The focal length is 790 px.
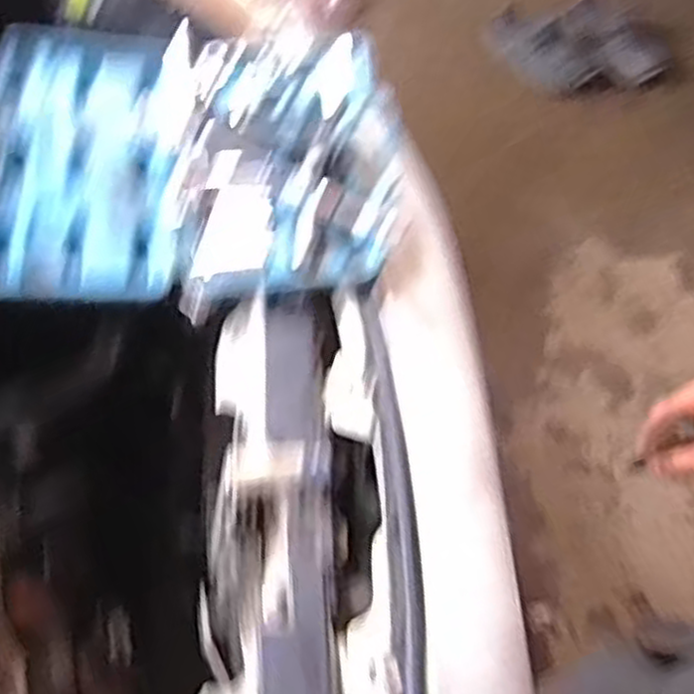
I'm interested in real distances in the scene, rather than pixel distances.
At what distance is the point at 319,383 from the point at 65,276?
0.788 ft

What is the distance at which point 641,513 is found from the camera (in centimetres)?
144.2

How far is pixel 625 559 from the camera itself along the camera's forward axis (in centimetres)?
140.0

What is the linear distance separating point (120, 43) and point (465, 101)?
132.3cm

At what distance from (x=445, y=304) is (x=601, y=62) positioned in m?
1.405

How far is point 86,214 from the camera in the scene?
700 mm

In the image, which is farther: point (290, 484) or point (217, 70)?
point (217, 70)

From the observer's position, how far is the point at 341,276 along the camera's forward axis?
2.300ft

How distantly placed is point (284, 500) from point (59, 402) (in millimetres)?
396

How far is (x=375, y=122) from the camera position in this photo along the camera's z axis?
0.740m

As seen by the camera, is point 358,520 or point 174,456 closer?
point 358,520

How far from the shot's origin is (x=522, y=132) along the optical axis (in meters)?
1.877

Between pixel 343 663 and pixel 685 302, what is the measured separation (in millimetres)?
1306

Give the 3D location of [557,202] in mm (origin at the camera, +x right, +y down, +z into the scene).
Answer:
(472, -330, 1836)

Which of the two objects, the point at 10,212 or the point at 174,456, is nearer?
the point at 10,212

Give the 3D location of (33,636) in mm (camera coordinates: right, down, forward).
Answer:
(-288, 265, 717)

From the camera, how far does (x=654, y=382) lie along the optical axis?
1588 mm

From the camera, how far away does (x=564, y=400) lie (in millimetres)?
1562

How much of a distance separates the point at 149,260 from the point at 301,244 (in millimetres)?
138

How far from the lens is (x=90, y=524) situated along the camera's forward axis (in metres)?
0.918

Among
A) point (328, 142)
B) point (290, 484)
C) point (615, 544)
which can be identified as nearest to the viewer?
point (290, 484)

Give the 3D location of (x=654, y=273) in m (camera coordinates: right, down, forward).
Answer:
(0.617, -0.151, 1.664)

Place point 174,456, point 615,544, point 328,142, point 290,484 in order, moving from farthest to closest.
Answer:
point 615,544 → point 174,456 → point 328,142 → point 290,484
